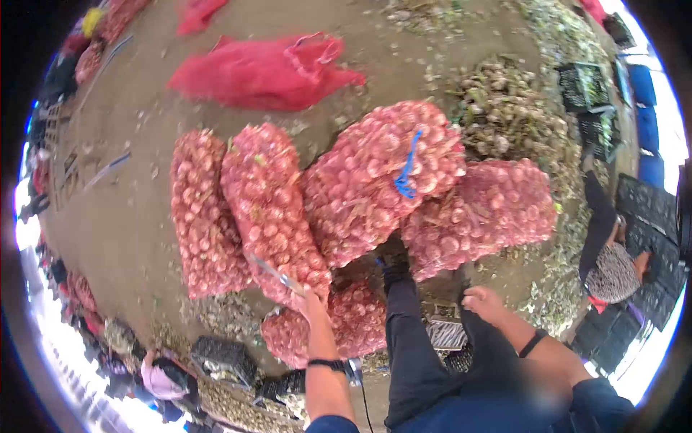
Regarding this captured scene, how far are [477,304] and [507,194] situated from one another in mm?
421

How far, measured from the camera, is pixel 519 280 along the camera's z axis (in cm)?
115.2

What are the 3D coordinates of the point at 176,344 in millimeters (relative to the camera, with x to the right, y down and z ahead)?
(-1506, 1096, 1147)

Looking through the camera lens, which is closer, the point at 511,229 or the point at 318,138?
the point at 511,229

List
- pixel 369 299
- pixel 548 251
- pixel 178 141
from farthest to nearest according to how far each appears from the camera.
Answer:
pixel 548 251
pixel 369 299
pixel 178 141

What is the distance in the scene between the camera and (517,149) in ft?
2.411

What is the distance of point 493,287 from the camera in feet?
3.691

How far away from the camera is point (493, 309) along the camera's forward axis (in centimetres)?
41.2

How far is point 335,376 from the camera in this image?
37.4 centimetres

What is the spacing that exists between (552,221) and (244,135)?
4.188 ft

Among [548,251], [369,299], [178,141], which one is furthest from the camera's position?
[548,251]

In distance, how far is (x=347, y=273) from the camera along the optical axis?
3.448 feet

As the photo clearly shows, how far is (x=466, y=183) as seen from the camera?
69.5 cm

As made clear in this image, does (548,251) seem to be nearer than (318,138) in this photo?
No

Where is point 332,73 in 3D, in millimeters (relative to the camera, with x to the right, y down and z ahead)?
(-95, -553, 757)

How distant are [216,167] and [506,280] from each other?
165.6 cm

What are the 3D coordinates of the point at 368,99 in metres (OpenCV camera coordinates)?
(0.046, -0.457, 0.811)

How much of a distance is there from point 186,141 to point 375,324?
110.4 centimetres

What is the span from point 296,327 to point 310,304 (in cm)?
54.2

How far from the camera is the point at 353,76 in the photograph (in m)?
0.770

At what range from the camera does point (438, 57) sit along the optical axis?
752 mm

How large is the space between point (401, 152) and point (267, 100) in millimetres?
570
